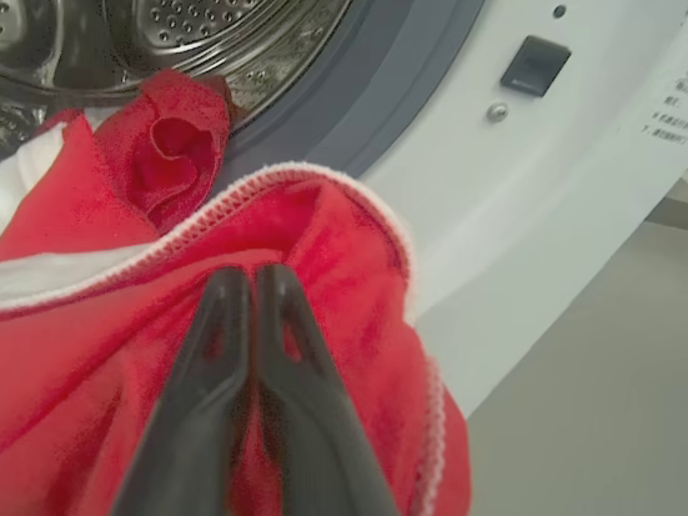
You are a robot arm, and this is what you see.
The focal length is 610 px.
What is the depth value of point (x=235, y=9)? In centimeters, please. 54.2 centimeters
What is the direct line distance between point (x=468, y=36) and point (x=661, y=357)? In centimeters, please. 103.9 centimeters
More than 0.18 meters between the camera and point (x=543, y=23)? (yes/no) yes
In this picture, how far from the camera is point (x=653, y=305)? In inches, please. 49.2 inches
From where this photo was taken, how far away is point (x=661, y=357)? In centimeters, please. 112.3 centimeters
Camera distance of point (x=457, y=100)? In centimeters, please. 26.0 centimeters
